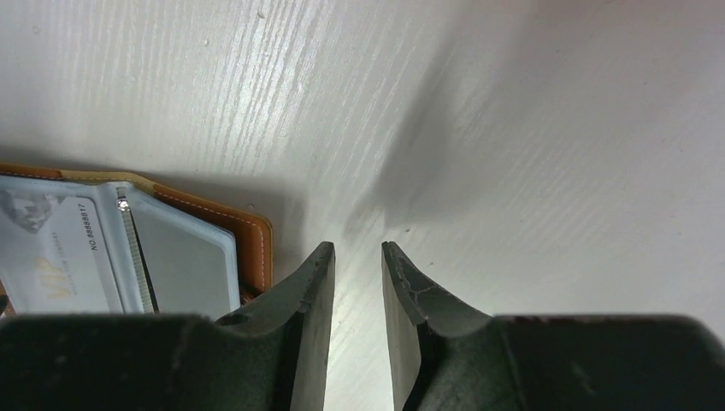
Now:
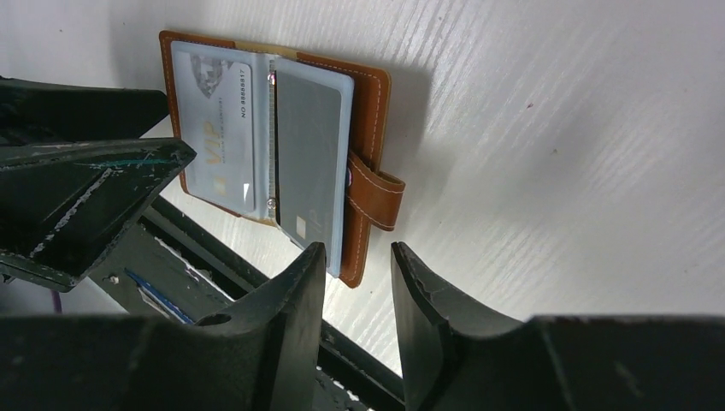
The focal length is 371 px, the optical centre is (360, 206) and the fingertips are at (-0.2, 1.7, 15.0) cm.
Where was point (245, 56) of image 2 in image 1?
[82, 189]
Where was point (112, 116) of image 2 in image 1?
out of view
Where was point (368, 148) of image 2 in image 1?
[259, 283]
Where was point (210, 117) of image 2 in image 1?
[43, 253]
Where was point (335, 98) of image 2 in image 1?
[218, 254]
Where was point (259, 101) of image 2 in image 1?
[112, 231]
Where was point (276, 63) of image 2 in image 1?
[126, 192]
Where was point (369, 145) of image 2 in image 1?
[260, 281]
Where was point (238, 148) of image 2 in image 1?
[93, 279]
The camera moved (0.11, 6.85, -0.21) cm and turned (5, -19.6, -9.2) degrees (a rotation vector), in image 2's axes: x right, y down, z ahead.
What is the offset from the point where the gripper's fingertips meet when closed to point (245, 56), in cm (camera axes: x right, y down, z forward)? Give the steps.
Match in image 1: (82, 189)
Lens distortion: small
Without the rotation = (82, 189) rotated by (-5, 19.6, 9.2) degrees = (248, 194)
Shift in y = 194 - 56 = 138 px
Pixels from centre = 194 - 206 = -12 px
Depth = (focal length × move down - pixels from centre × move ahead) / shift = (371 × 6.85 - (-12) × (-0.21)) / 138 = (2541.35 - 2.52) / 138 = 2538.83 / 138 = 18.4 cm
Right of the camera = (x - centre x) × depth / focal length = (245 - 360) × 18.4 / 371 = -5.7 cm
Down from the camera = (y - centre y) × depth / focal length = (56 - 206) × 18.4 / 371 = -7.4 cm
From the fingertips = (right, down, depth) - fingertips = (-5.7, -7.4, 18.4) - (-0.2, 1.7, 15.0) = (-5.5, -9.1, 3.4) cm
Between the fingers? no
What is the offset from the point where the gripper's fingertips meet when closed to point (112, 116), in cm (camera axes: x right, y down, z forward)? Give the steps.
Match in image 1: out of view, so can't triangulate
Depth ≈ 21.8 cm
Right of the camera ≈ -14.8 cm
Down from the camera ≈ -5.3 cm
From the fingertips = (right, down, depth) - fingertips = (-14.8, -5.3, 21.8) - (-0.2, 1.7, 15.0) = (-14.6, -7.0, 6.8) cm
Between the fingers? no
